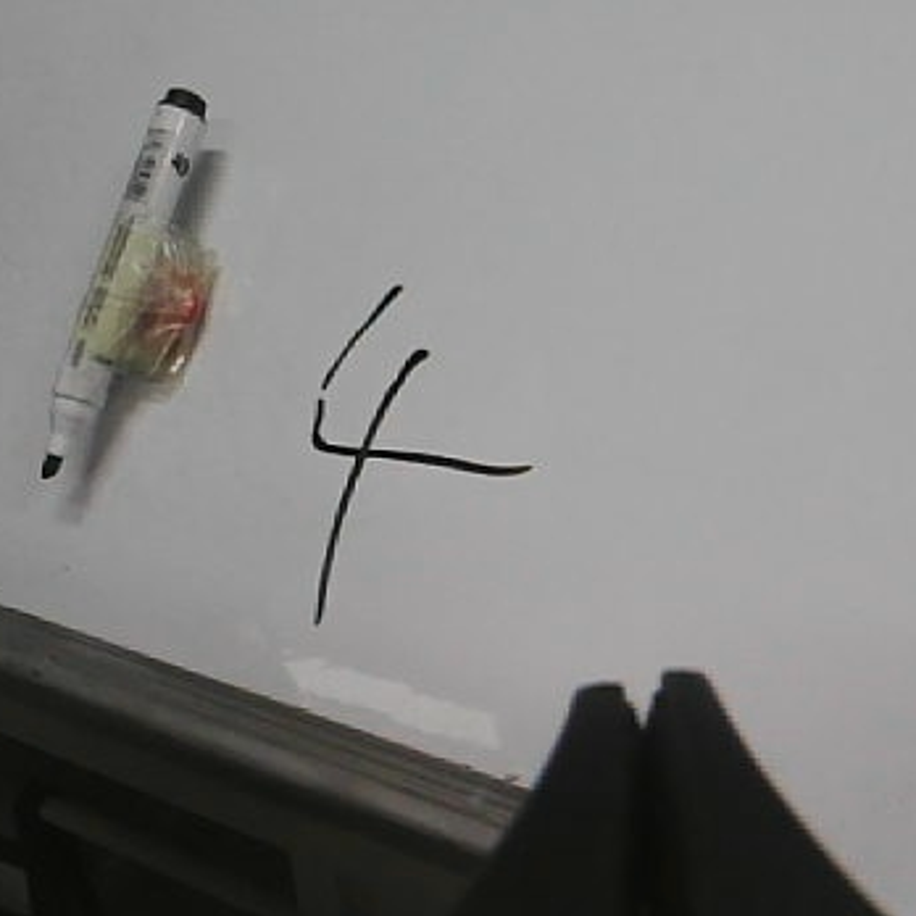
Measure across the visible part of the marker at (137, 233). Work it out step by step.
Real size ≈ 13.2 cm
Opposite edges: (48, 476), (189, 93)
Size in the image = √((189 − 48)² + (476 − 93)²) = 408 px
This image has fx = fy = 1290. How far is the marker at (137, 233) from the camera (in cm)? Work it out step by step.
Depth = focal length × real size / size in the image = 1290 × 13.2 / 408 = 41.7 cm
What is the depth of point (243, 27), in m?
0.458
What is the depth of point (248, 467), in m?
0.399
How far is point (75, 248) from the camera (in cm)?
46.0
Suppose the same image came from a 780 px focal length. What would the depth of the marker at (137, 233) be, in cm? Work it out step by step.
Depth = focal length × real size / size in the image = 780 × 13.2 / 408 = 25.2 cm
